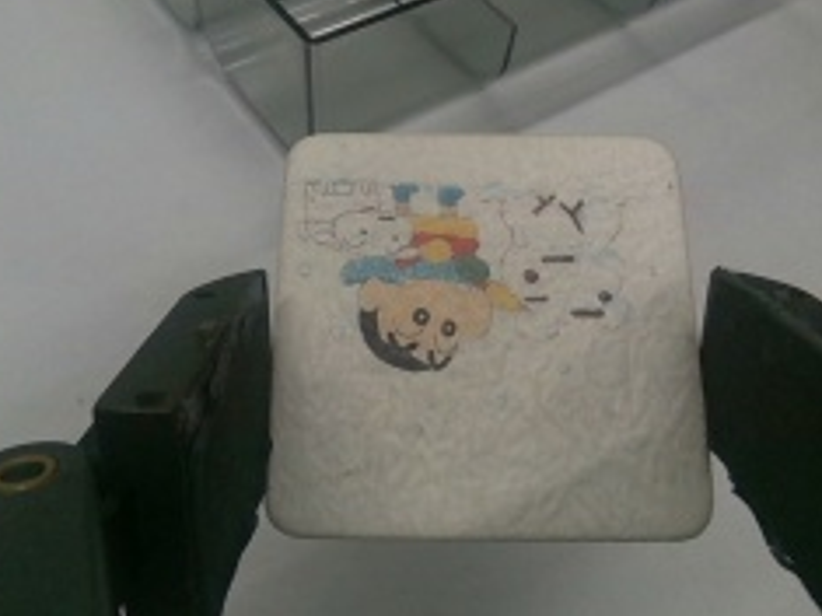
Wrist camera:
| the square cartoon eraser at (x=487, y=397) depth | 8.8 centimeters |
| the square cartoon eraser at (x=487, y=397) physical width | 5.1 centimeters |
